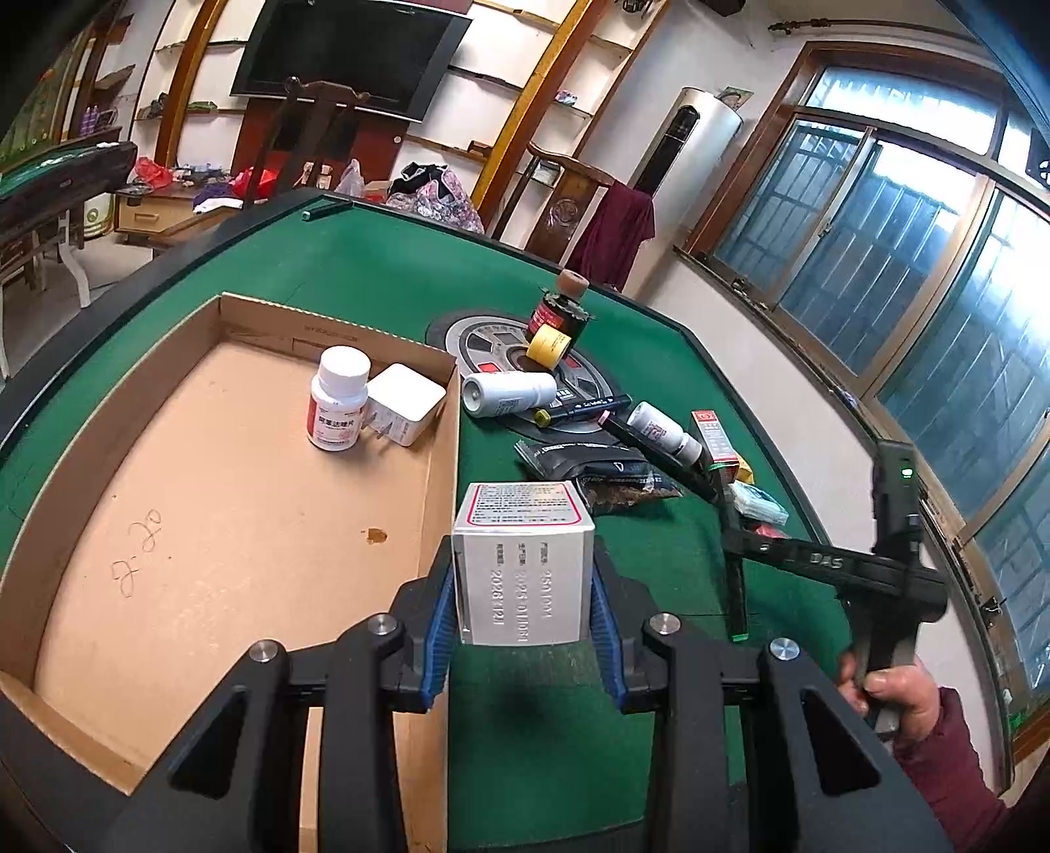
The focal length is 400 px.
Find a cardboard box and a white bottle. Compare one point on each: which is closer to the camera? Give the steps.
Cardboard box: at (523, 540), depth ≈ 10.1 cm
White bottle: at (340, 383), depth ≈ 20.2 cm
Depths: 10.1 < 20.2
Closer: cardboard box
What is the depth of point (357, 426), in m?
0.23
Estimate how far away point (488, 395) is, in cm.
29.6
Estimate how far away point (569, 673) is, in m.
0.19
